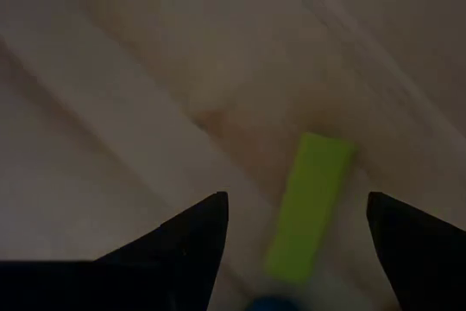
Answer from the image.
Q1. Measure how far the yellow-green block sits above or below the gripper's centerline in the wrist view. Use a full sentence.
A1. Viewed through the wrist-mounted camera, the yellow-green block is displaced vertically from the gripper's boresight by 2.3 centimeters down.

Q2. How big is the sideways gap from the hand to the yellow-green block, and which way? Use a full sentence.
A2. Relative to the jaws, the side-to-side position of the yellow-green block is 1.0 centimeters to the right.

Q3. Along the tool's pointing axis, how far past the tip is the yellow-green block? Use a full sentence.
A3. Moving straight along its axis, the tool tip reaches the level of the yellow-green block after 3.9 centimeters.

